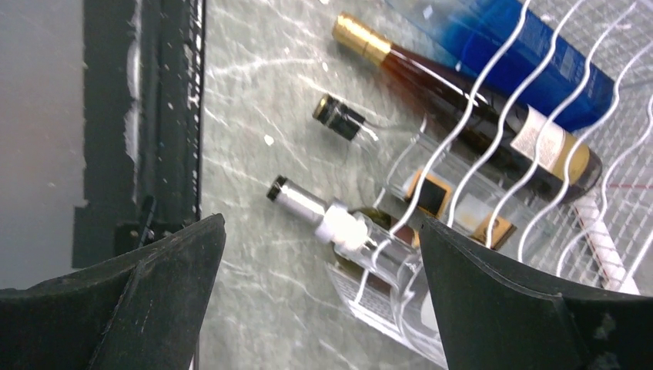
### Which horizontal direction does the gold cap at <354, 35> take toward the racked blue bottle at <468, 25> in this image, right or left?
right

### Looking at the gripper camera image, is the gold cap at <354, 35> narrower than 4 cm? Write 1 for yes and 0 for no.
1

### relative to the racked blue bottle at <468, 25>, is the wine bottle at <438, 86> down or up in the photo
down

